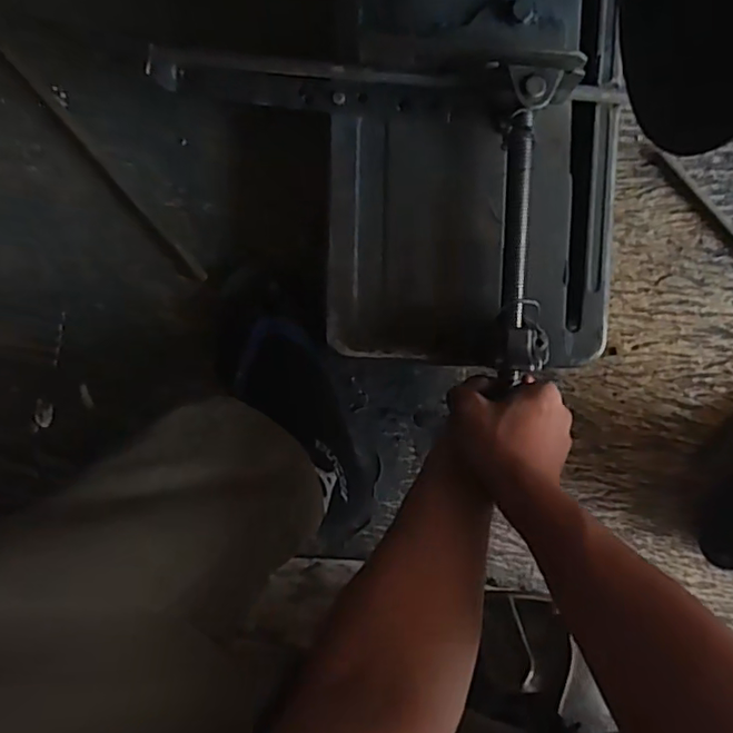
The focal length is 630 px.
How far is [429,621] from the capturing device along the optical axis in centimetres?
35.3

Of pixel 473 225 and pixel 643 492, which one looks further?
pixel 643 492

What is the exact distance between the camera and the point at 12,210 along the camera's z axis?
24.55 inches

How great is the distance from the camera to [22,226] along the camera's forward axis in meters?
0.628

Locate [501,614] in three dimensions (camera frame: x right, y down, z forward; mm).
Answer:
(131, 240, 600)

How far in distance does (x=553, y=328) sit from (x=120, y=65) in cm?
48.0

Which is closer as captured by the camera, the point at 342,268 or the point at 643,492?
the point at 342,268

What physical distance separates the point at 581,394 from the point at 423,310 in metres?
0.195

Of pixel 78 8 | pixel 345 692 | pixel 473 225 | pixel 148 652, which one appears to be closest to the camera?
pixel 345 692

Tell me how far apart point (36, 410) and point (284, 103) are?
0.383m

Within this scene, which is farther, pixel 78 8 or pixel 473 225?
pixel 78 8

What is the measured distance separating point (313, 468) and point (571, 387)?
0.283 m

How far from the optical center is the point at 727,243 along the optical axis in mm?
602

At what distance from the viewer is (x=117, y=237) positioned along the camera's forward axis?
0.625 m

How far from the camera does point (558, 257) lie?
0.553 metres

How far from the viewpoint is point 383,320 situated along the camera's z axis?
56.5 cm

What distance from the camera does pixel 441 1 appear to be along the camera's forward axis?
53.1cm

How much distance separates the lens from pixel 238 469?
435mm

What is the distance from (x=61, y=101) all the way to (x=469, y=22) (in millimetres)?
383

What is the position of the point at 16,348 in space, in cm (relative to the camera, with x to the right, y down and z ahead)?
(-34.3, -1.7, 63.8)

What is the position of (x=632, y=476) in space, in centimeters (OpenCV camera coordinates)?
(27.5, 11.4, 63.8)

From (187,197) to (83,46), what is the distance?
0.166m

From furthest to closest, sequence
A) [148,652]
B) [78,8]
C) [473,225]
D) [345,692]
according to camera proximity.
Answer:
1. [78,8]
2. [473,225]
3. [148,652]
4. [345,692]
